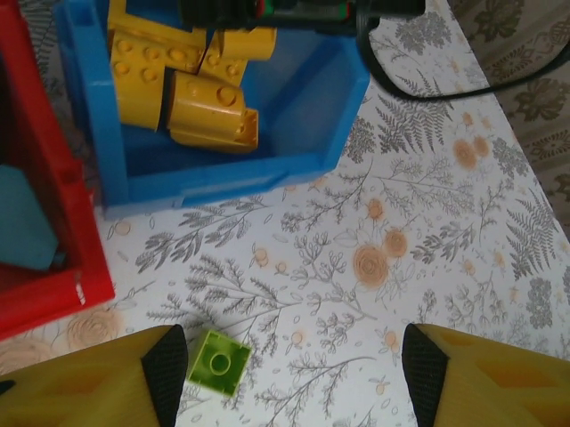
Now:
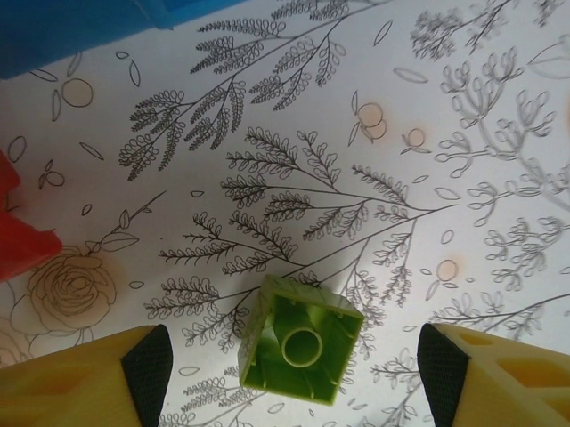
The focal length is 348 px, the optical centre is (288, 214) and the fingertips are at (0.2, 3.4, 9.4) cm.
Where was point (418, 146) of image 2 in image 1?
[282, 271]
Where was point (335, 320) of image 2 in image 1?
[237, 350]
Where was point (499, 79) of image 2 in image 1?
[320, 244]
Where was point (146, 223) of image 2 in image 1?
[142, 296]
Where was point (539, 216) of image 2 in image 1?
[342, 312]
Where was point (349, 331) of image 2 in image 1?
[244, 356]
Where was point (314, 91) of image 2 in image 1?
[235, 240]
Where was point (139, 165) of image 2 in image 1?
[145, 266]
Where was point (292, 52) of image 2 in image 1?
[226, 222]
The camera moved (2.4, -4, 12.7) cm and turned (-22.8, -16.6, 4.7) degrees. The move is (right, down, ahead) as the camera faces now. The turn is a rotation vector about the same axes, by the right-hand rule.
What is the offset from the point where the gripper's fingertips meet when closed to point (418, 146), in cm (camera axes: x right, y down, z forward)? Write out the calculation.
Same point in image 1: (282, 271)
Lens distortion: small
Without the rotation = (282, 271) rotated by (22.8, 16.6, -4.7) degrees = (386, 125)
Disparity in x = 386 - 418 = -32 px
Pixels from centre = 386 - 288 = 98 px
Depth = (focal length × move right - pixels from centre × move ahead) / disparity = (348 × 2.4 - 98 × 12.7) / (-32) = (835.2 - 1244.6) / (-32) = -409.4 / (-32) = 12.8 cm
Right of the camera = (x - centre x) × depth / focal length = (418 - 288) × 12.8 / 348 = 4.8 cm
Down from the camera = (y - centre y) × depth / focal length = (146 - 214) × 12.8 / 348 = -2.5 cm
Offset = (right, down, depth) - fingertips = (4.8, -2.5, 12.8) - (0.2, 3.4, 9.4) = (4.6, -5.9, 3.4) cm
Between the fingers? no
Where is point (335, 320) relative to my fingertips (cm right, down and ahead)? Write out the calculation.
Same point in image 1: (237, 350)
Lens distortion: small
Without the rotation = (237, 350) rotated by (22.8, 16.6, -4.7) degrees = (345, 204)
Disparity in y = 204 - 320 = -116 px
Pixels from centre = 204 - 214 = -10 px
Depth = (focal length × move down - pixels from centre × move ahead) / disparity = (348 × (-4) - (-10) × 12.7) / (-116) = (-1392 - (-127)) / (-116) = -1265 / (-116) = 10.9 cm
Right of the camera = (x - centre x) × depth / focal length = (335 - 288) × 10.9 / 348 = 1.5 cm
Down from the camera = (y - centre y) × depth / focal length = (320 - 214) × 10.9 / 348 = 3.3 cm
Offset = (right, down, depth) - fingertips = (1.5, 3.3, 10.9) - (0.2, 3.4, 9.4) = (1.3, -0.1, 1.5) cm
Between the fingers? maybe
